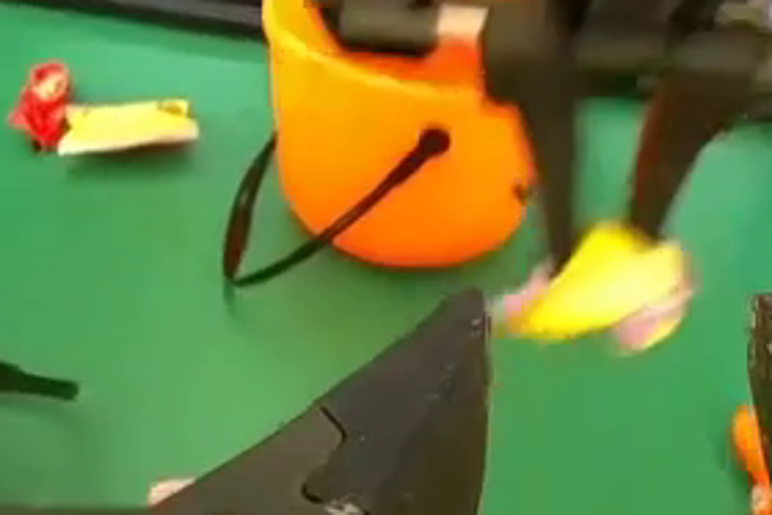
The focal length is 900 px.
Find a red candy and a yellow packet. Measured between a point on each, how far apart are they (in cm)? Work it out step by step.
Red candy: at (37, 117), depth ≈ 55.1 cm
Yellow packet: at (147, 122), depth ≈ 56.0 cm
Difference across the image ≈ 6.5 cm
Depth difference = 56.0 - 55.1 = 0.9 cm
Total distance = √(difference across the image² + depth difference²) = √(6.5² + 0.9²) = 6.6 cm
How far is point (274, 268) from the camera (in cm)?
47.4
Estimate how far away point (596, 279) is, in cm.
25.0
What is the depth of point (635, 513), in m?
0.41
